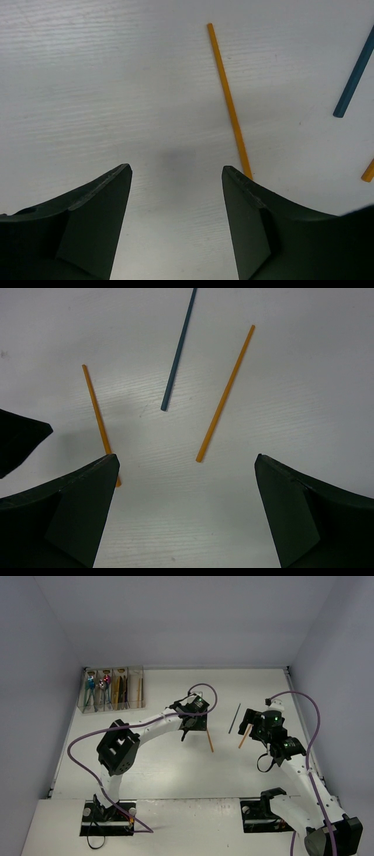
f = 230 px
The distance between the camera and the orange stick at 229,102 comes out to nineteen centimetres.
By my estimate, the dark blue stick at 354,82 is twenty centimetres from the camera.
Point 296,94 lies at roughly twenty centimetres from the camera.
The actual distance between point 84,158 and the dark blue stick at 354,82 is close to twenty-five centimetres.
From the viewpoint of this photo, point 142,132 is nineteen centimetres away.
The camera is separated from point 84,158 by nineteen centimetres.
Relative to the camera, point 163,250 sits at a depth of twenty-three centimetres.
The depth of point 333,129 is twenty-two centimetres.
